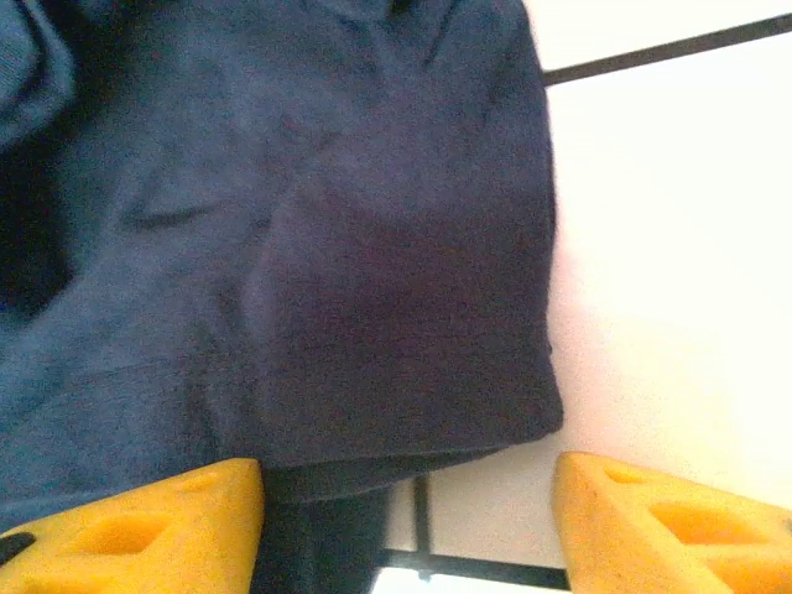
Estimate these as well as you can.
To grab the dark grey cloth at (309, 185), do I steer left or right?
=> That's left.
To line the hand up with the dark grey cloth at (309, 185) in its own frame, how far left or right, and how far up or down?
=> Shift 22 mm to the left and 47 mm up.
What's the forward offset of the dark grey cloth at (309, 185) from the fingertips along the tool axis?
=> Around 43 mm to go.
